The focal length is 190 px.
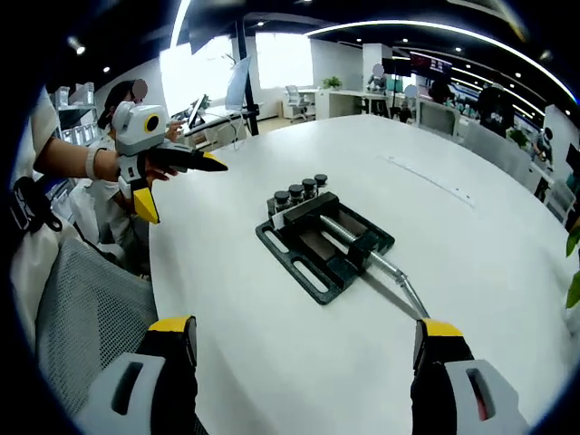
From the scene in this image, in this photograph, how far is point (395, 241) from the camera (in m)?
0.245

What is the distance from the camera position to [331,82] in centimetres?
303.6

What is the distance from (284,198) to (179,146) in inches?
8.09

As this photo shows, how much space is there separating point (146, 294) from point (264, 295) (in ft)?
0.638

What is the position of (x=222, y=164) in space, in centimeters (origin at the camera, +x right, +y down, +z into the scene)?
(-12.5, -10.6, 28.1)

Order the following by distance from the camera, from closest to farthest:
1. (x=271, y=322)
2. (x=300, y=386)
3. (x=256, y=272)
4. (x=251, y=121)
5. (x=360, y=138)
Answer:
(x=300, y=386), (x=271, y=322), (x=256, y=272), (x=360, y=138), (x=251, y=121)

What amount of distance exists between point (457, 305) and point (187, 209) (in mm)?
480

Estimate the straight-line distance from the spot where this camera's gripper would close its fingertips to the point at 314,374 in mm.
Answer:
72

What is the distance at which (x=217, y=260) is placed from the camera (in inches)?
9.69

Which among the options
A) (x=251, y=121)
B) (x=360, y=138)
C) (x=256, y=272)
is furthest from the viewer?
(x=251, y=121)

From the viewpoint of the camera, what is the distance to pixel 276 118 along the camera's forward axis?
158.09 inches

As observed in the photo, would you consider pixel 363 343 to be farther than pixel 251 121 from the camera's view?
No

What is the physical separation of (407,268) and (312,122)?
78.6cm

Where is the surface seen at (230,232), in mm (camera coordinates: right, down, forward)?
(-107, 4, 285)

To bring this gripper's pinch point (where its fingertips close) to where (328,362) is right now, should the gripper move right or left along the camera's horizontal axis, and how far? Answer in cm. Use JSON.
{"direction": "right", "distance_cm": 2.3}

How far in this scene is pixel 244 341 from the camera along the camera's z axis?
6.54 inches

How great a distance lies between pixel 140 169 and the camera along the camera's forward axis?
184 mm

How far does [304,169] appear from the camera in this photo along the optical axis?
1.374ft

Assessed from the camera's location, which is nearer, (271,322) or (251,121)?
(271,322)

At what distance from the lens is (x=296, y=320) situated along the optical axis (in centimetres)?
18.2

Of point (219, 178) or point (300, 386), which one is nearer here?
point (300, 386)

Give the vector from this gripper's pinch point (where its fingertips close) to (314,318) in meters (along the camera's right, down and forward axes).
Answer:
(0.012, 0.029, 0.056)

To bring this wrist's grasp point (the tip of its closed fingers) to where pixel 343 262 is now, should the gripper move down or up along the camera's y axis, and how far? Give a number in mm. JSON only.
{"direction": "up", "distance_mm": 27}

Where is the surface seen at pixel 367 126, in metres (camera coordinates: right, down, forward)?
(0.296, -0.452, 0.714)

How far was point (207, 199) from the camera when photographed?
364mm

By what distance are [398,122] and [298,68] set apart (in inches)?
163.71

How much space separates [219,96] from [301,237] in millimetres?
4319
